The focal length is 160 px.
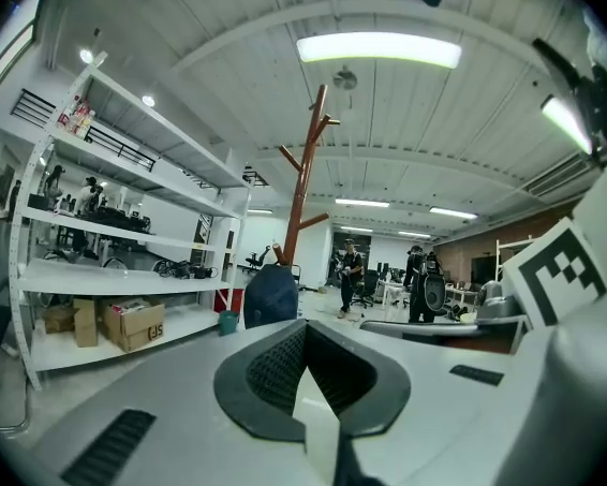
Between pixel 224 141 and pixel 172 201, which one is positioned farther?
pixel 224 141

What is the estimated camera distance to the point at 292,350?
3.34 inches

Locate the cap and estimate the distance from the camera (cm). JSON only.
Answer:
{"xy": [270, 296], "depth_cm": 30.7}

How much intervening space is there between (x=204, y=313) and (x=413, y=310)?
279.5 centimetres

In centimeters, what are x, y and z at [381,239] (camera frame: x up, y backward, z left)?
(11.3, -536.6, -272.1)

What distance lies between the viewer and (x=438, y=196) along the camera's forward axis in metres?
3.02

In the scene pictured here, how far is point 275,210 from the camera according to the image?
5449 mm

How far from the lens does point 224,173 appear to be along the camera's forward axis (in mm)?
1643

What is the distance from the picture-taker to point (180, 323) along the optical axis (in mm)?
1328

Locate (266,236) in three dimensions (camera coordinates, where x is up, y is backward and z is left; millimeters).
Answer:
(221, -5438, 1263)

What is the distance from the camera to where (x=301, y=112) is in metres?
1.78

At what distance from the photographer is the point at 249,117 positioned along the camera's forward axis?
194.2 cm

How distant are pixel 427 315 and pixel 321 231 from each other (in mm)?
3853

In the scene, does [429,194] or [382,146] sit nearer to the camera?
[382,146]

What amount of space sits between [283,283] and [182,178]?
17.189 ft

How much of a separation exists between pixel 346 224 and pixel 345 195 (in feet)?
4.69

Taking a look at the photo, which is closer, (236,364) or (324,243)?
(236,364)

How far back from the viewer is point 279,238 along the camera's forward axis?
5344 mm
